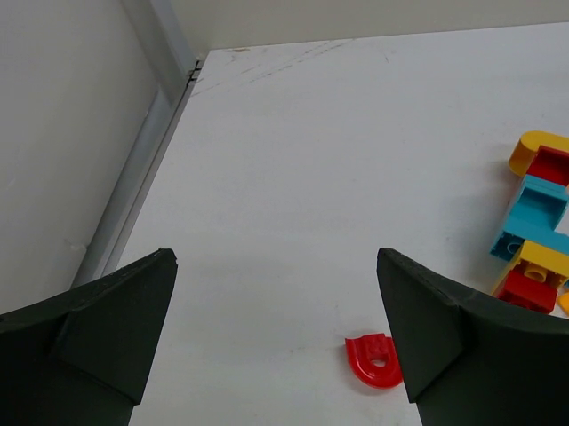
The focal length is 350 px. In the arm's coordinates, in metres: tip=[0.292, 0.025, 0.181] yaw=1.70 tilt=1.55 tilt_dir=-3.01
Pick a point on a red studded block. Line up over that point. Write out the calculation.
Red studded block: pixel (518, 290)
Spot straight below the gripper: (311, 364)
Offset right in the picture ≈ 0.155 m
Offset up in the picture ≈ 0.029 m
Picture right, in the arm's axes = (cos(yaw), sin(yaw)) = (cos(1.70), sin(1.70)) = (-0.129, 0.992)
Picture up, in the arm's axes = (-sin(yaw), cos(yaw)) = (-0.992, -0.129)
Move = offset right × picture right + offset up × picture up = 0.155 × (-0.129, 0.992) + 0.029 × (-0.992, -0.129) = (-0.049, 0.150) m
New position = tip + move = (0.292, 0.025) + (-0.049, 0.150) = (0.243, 0.175) m
Length of the move = √((-0.049)² + 0.150²) = 0.158 m
Already lined up (within 0.02 m)? 0.158 ≥ 0.02, so no
